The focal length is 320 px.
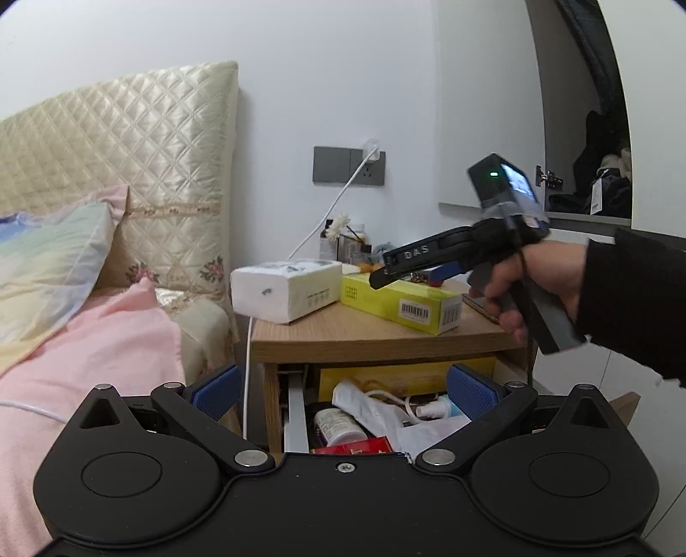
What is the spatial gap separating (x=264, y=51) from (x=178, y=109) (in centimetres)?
27.7

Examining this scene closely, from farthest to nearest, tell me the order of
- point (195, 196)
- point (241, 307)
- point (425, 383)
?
point (195, 196) → point (425, 383) → point (241, 307)

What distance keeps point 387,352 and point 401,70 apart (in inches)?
28.71

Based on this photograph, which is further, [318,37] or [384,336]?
[318,37]

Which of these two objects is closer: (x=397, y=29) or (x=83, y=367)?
(x=83, y=367)

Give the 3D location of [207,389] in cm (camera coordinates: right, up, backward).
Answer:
(-5.1, -3.7, -10.4)

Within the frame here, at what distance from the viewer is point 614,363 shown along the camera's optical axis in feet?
1.741

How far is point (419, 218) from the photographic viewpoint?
78.4cm

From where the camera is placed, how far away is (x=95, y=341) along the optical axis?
26.8 cm

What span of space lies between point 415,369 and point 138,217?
0.573m

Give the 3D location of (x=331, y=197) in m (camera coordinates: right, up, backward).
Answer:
(-0.041, 0.211, -0.735)

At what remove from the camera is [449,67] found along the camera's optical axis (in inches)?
26.80

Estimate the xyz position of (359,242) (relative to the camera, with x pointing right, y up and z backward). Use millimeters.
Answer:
(23, 99, -706)

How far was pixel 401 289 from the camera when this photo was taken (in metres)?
0.379

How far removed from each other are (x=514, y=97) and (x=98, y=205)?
3.535ft

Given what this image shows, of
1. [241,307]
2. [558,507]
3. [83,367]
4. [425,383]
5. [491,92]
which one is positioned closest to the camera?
[558,507]

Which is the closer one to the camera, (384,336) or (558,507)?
(558,507)

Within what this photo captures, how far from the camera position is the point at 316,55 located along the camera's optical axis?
0.641 metres

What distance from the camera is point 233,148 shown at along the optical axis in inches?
25.47

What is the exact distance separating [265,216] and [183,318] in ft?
1.170

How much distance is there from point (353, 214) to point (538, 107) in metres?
0.675

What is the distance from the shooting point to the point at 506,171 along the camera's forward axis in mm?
249

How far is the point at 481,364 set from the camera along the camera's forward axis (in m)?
0.441
